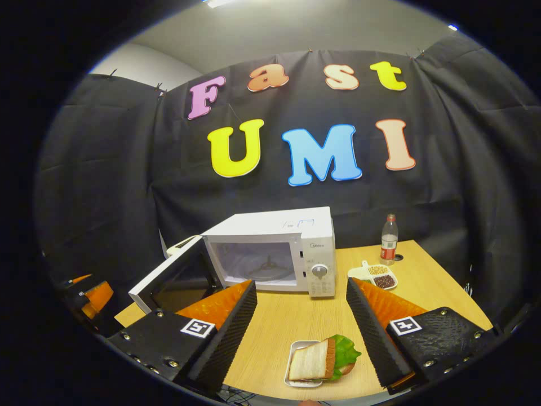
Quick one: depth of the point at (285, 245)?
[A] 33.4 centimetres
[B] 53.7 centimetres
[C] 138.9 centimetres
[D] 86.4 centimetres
B
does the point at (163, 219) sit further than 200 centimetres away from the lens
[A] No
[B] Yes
A
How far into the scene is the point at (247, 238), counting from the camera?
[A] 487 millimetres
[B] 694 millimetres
A
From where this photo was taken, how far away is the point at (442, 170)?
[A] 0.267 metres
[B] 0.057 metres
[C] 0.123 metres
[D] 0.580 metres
D
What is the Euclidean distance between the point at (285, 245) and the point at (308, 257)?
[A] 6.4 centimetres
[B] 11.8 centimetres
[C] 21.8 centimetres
B
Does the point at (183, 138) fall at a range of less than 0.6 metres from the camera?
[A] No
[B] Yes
A
